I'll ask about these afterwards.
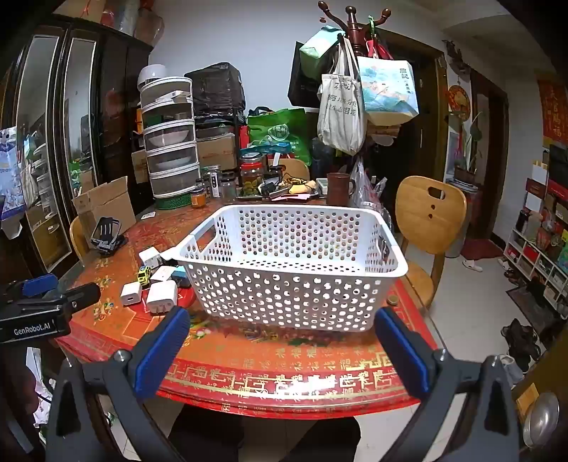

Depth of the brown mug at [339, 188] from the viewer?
That's 30.2in.
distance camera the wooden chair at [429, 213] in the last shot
Approximately 35.3in.
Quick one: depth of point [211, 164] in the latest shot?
Approximately 48.5in.
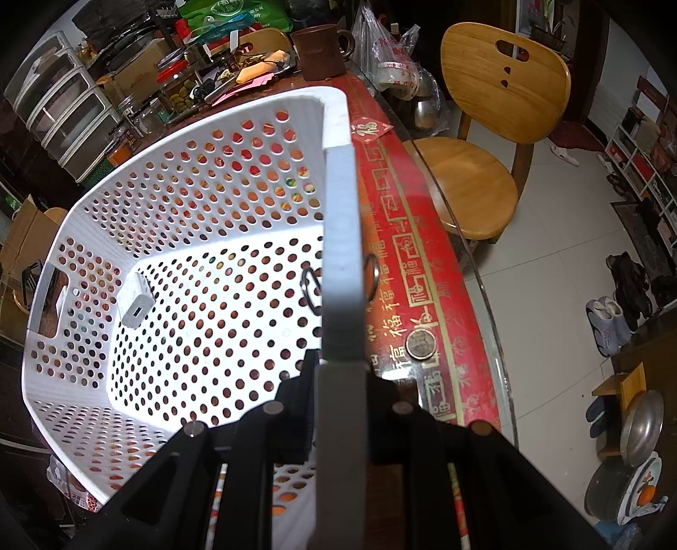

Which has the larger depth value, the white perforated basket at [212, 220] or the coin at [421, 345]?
That would be the white perforated basket.
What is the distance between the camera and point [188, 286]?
9.2in.
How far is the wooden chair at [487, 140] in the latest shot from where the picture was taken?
Roughly 47.4in from the viewpoint.
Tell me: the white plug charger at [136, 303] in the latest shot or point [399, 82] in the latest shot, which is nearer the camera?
The white plug charger at [136, 303] in the latest shot is nearer the lens.
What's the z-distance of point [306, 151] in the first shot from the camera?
It's about 51.9in away.
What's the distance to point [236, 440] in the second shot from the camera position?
Looks like 2.5in.
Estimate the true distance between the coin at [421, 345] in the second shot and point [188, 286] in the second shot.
About 8.7in, straight-line.
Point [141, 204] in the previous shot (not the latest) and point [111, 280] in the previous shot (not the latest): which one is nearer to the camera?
Point [111, 280] in the previous shot (not the latest), by the look of it.
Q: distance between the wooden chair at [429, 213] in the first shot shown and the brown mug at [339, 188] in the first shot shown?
It comes to 21.3in.
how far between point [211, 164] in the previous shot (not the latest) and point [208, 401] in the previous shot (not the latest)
It's about 50.0in.
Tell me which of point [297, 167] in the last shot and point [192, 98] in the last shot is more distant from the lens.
That would be point [192, 98] in the last shot.
